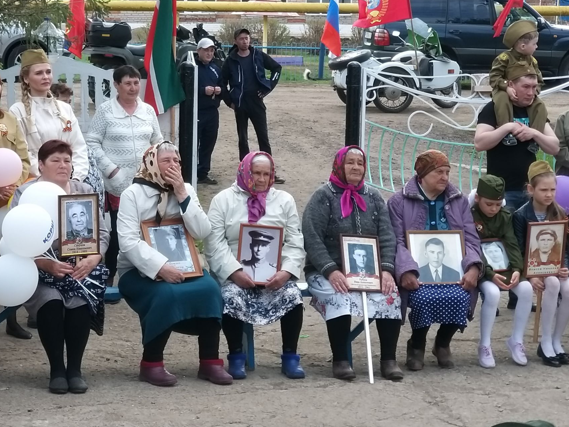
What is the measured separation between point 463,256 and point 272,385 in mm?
1467

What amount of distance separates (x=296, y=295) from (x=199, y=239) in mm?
666

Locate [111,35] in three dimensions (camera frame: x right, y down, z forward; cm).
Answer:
(-301, -310, 1549)

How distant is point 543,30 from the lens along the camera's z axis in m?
18.4

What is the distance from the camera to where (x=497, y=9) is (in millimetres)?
18807

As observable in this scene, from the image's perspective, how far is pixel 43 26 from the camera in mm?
7125

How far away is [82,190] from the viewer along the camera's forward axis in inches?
213

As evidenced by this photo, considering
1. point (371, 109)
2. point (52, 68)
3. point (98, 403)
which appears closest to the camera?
point (98, 403)

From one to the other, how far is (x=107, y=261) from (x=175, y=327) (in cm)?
188

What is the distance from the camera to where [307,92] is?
18518 millimetres

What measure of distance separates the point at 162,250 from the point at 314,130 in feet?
29.9

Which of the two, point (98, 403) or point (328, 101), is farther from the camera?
point (328, 101)

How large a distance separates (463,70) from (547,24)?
1997 mm

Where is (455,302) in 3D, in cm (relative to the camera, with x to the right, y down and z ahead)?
(104, 54, 542)

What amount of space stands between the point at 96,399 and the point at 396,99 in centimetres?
1117

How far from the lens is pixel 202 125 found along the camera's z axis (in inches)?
421

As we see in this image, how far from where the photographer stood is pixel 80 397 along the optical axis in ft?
15.8

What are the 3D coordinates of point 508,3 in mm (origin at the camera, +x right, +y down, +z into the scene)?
(3060, -2862, 12089)

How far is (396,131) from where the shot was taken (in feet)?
30.8

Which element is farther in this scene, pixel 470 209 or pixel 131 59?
pixel 131 59

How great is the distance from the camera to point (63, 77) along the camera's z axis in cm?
903

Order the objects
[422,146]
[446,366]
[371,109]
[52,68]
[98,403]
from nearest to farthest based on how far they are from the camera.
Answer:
[98,403] → [446,366] → [52,68] → [422,146] → [371,109]
